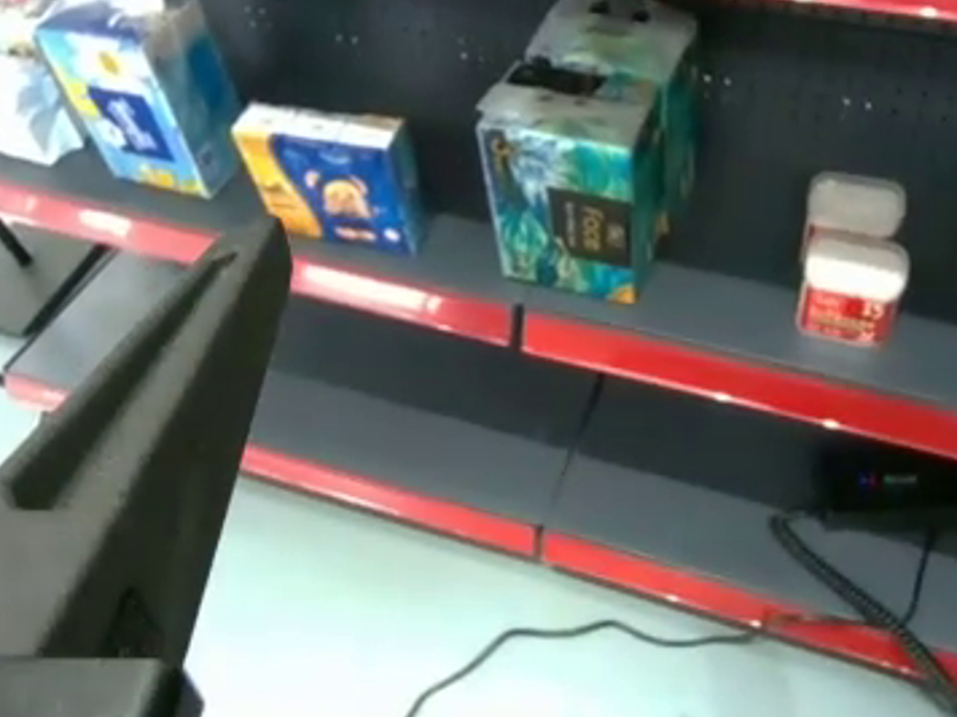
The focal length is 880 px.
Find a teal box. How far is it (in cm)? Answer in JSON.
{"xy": [581, 138], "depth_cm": 68.7}
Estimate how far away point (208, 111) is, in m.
0.881
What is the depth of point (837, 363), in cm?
75.6
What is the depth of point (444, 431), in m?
1.105
